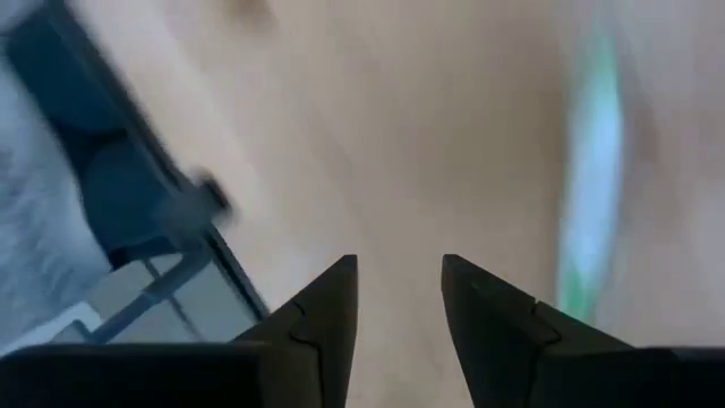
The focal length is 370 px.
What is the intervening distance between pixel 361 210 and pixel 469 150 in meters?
0.051

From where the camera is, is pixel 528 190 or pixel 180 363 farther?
pixel 528 190

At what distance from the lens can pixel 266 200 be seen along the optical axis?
17.6 cm

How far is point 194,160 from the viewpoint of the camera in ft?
0.611

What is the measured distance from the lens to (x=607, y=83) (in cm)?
10.3

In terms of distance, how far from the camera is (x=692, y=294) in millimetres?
115

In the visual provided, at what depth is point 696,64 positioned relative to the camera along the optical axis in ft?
0.309

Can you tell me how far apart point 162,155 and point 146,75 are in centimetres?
4.1

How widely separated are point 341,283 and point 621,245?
0.096 metres

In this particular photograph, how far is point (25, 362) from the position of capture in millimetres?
35

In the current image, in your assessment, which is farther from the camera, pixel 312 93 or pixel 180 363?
pixel 312 93

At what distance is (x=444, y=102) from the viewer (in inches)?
4.89

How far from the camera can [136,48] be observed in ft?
0.566

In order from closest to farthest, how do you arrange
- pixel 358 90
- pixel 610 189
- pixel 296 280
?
pixel 610 189
pixel 358 90
pixel 296 280

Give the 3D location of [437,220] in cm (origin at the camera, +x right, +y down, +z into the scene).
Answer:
(2.9, 0.5, 14.2)

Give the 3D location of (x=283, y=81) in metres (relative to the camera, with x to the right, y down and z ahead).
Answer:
(-0.032, -0.050, 0.147)

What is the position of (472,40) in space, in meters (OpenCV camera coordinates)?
(0.034, -0.052, 0.113)

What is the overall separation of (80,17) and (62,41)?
0.023 m

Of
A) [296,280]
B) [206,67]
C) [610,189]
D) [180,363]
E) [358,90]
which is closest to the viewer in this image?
[180,363]

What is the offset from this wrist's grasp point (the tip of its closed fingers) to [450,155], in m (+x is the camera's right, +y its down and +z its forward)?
(0.020, -0.036, 0.021)

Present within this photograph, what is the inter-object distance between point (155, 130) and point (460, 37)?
15.8 centimetres

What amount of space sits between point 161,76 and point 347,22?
10.2 centimetres

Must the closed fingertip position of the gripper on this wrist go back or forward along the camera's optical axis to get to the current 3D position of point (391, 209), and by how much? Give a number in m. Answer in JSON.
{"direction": "forward", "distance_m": 0.040}

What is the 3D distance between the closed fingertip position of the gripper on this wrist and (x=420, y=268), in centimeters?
4.8

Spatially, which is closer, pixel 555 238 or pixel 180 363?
pixel 180 363

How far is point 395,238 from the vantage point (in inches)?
6.05

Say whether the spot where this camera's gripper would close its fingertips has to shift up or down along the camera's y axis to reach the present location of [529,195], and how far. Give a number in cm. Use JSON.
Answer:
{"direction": "up", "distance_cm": 2.2}
